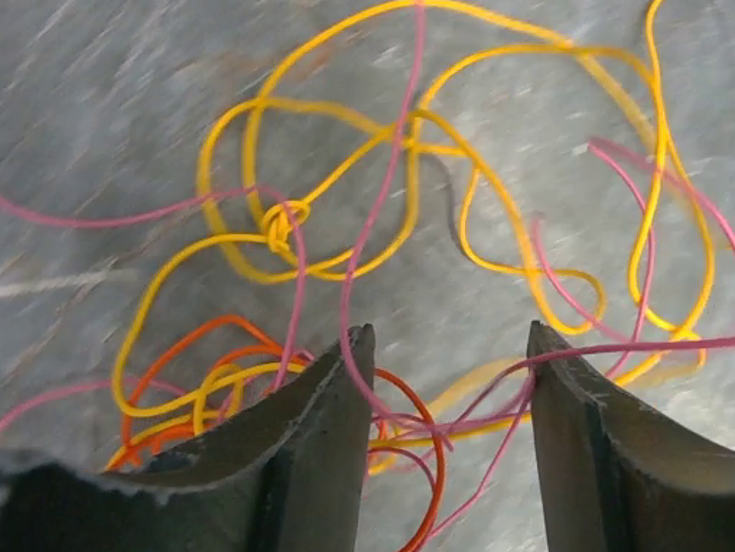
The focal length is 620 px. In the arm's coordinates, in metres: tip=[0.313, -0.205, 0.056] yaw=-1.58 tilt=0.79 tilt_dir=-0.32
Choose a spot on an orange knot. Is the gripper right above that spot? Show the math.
Orange knot: pixel (276, 224)
Going straight down, the gripper lands at: (406, 307)
Gap right in the image ~ -0.038 m
Gap up in the image ~ 0.027 m
Image right, in the arm's axes = (cos(yaw), sin(yaw)) = (cos(-1.58), sin(-1.58)) = (-0.009, -1.000)
Image up, in the arm's axes = (-sin(yaw), cos(yaw)) = (1.000, -0.009)
Move = gap right * image right + gap up * image up = -0.038 * (-0.009, -1.000) + 0.027 * (1.000, -0.009) = (0.027, 0.038) m
New position = tip + move = (0.313, -0.205) + (0.027, 0.038) = (0.340, -0.167) m
Distance to move = sqrt(0.027**2 + 0.038**2) = 0.047 m
Lined up (within 0.02 m)? 0.047 >= 0.02, so no
